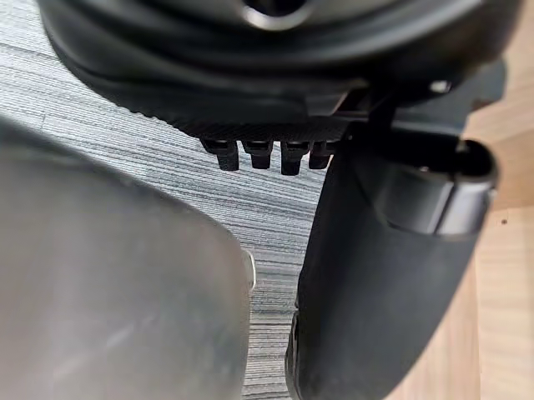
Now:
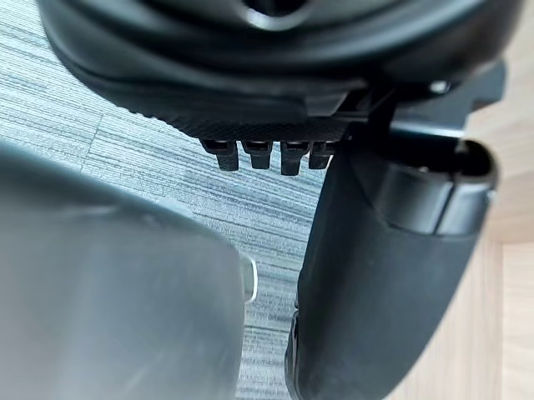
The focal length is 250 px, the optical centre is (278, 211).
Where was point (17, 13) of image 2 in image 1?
out of view
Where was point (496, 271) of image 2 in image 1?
hidden
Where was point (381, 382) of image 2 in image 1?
on the gripper
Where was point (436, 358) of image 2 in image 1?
hidden
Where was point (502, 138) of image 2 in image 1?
hidden
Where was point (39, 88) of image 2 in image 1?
out of view
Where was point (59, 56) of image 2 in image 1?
on the gripper
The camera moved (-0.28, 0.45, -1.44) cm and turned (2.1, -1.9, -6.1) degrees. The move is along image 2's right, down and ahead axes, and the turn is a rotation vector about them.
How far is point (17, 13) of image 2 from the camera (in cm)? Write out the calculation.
Match in image 1: out of view, so can't triangulate
Depth ~ 42.0 cm
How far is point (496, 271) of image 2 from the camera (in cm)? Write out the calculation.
Match in image 1: hidden, so can't triangulate
Depth ~ 61.5 cm
